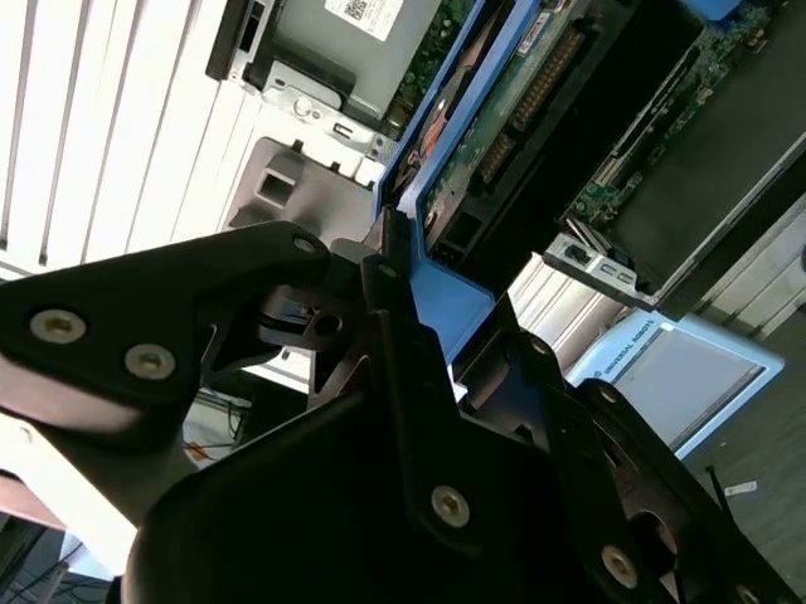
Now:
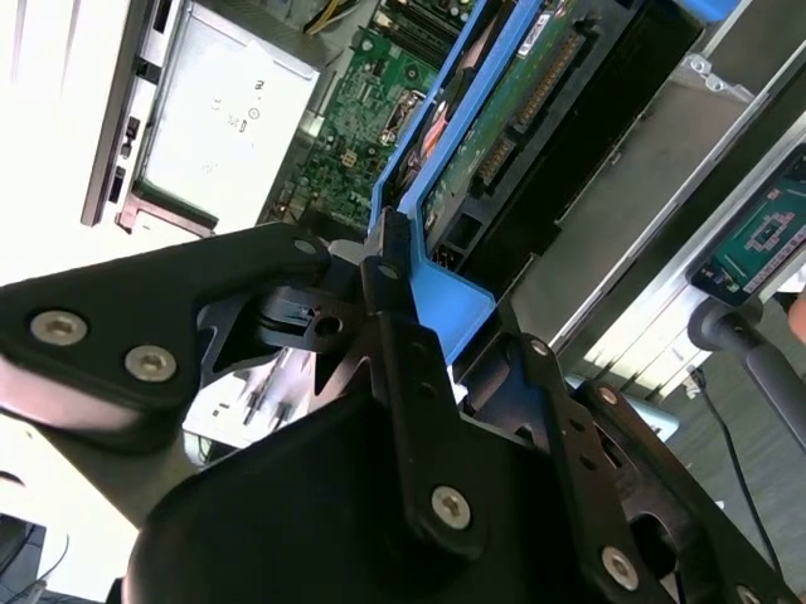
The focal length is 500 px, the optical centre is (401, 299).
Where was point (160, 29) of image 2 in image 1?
out of view
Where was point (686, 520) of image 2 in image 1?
on the gripper
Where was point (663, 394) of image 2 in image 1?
[765, 332]
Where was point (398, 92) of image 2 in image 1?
out of view
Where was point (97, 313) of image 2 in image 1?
on the gripper
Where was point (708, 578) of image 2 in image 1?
on the gripper
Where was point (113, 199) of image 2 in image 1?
[244, 47]
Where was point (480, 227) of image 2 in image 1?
moved
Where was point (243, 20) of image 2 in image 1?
out of view
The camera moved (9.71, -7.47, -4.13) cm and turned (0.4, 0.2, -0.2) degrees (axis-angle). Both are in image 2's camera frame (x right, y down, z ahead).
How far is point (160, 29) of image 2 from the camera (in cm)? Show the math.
Match in image 1: out of view, so can't triangulate
Estimated depth: about 26.9 cm
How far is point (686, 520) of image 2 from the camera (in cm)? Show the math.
Match in image 1: it moves with the camera, so can't triangulate
Estimated depth: about 9.2 cm
